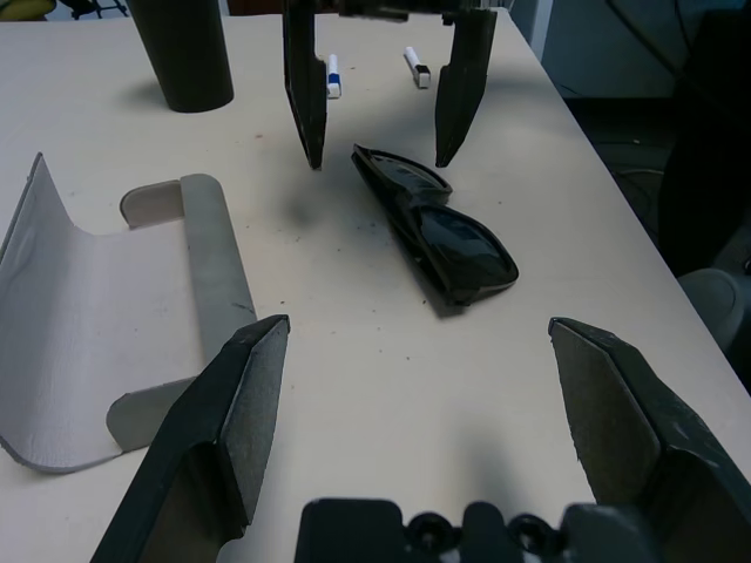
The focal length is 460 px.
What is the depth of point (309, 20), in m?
0.202
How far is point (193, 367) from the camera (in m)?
0.186
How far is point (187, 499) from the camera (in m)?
0.071
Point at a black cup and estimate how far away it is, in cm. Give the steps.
Position in the image: (181, 32)
Edge pixels: (149, 59), (224, 45)
Span in pixels = √((224 - 149)² + (59 - 45)²) = 76 px
Real span ≈ 6.1 cm
Depth = focal length × real span / span in pixels = 460 × 6.1 / 76 = 36.9 cm
